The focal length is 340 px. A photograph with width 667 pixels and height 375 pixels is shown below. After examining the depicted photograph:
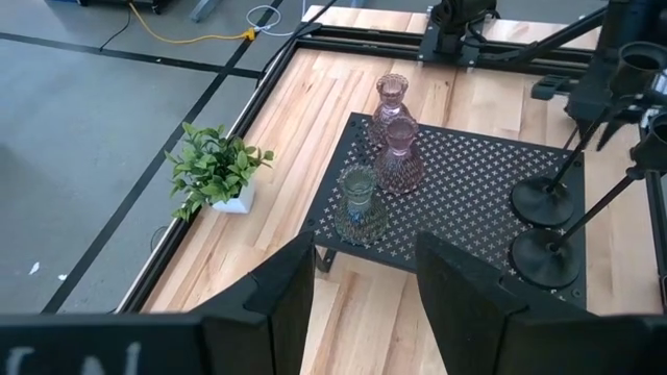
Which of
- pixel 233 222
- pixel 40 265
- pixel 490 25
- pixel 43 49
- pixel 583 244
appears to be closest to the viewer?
pixel 583 244

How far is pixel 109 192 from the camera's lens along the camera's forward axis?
1.774 m

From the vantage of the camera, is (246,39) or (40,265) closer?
(40,265)

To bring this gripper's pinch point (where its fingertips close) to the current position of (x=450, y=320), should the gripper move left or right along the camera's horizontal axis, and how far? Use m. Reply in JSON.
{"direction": "right", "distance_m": 0.017}

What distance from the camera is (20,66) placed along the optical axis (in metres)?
2.484

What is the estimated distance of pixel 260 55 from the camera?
7.382ft

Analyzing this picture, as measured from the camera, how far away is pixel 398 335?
0.472 meters

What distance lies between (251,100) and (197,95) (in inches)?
62.00

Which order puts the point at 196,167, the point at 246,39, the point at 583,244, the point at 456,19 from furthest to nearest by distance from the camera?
the point at 246,39
the point at 456,19
the point at 196,167
the point at 583,244

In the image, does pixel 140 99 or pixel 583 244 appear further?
pixel 140 99

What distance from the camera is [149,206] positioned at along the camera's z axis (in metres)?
1.694

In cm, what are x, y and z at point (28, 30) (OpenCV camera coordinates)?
(-251.8, -131.1, 274.0)

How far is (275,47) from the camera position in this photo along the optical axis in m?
2.276

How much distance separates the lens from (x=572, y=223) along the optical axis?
38.7 cm

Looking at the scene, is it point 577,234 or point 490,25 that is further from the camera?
point 490,25

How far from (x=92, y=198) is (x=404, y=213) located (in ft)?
6.314

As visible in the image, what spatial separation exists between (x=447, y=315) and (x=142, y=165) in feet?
6.850

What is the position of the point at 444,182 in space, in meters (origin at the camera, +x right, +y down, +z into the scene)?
(0.141, -0.010, 0.438)

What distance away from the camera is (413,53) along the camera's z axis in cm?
76.0

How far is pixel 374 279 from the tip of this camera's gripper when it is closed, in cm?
42.8

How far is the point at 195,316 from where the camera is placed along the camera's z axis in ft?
0.117

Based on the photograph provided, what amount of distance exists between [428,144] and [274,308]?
0.443m

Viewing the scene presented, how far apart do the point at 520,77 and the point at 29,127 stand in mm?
2732

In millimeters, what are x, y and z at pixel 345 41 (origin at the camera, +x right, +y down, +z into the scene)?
(22, -365, 820)

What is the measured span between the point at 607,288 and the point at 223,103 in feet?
6.587

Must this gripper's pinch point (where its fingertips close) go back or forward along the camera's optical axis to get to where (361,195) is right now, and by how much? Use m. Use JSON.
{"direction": "forward", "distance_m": 0.248}

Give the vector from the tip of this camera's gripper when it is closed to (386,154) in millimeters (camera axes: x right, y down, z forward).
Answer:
(51, -63, 307)
